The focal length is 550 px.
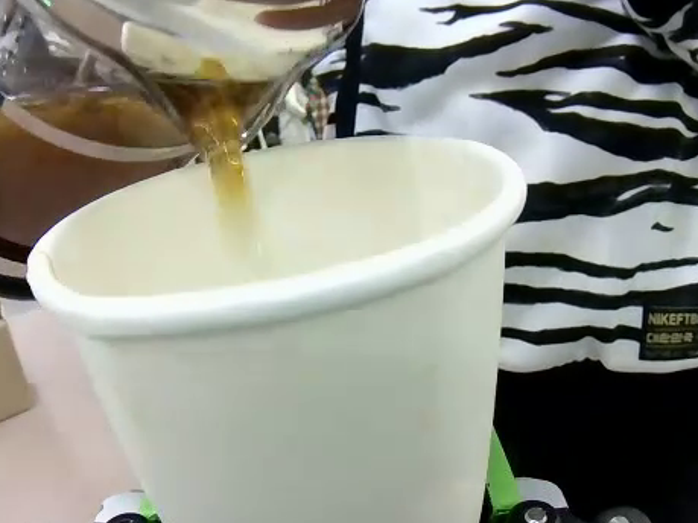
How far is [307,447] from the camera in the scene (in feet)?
0.23

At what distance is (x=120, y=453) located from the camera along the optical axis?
14.78 inches

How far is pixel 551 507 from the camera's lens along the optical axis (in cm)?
10.2

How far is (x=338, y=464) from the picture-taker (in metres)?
0.07

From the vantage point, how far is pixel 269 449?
2.80 inches

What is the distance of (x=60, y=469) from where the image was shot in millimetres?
355
